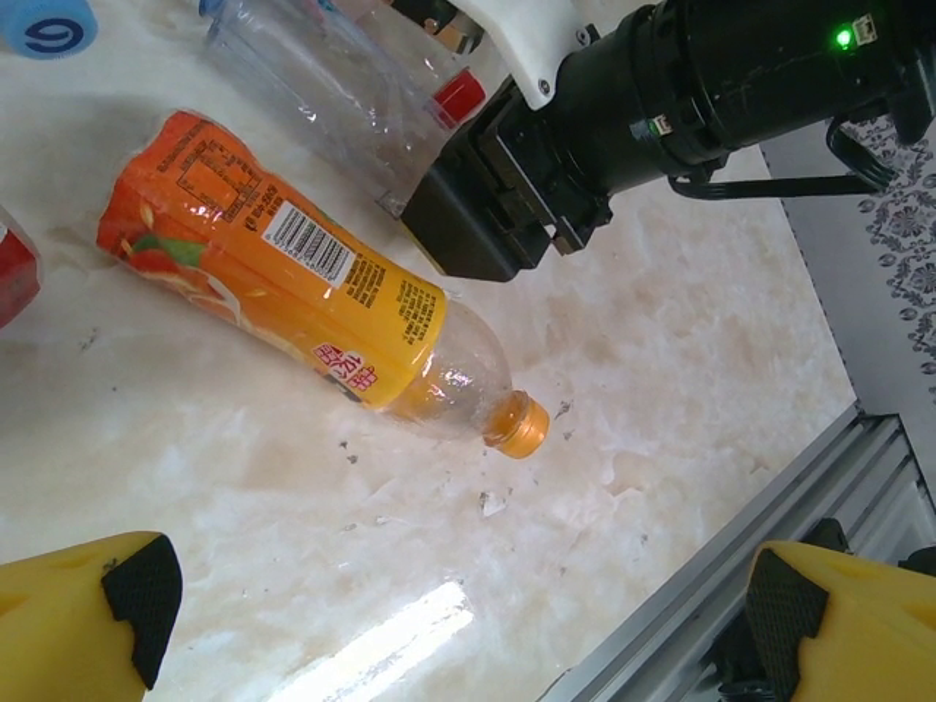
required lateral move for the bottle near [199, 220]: left
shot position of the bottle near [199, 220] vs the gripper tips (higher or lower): higher
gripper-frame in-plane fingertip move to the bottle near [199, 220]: left 89 mm; up 29 mm
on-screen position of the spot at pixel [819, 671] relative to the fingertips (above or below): below
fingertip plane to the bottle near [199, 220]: 123 mm
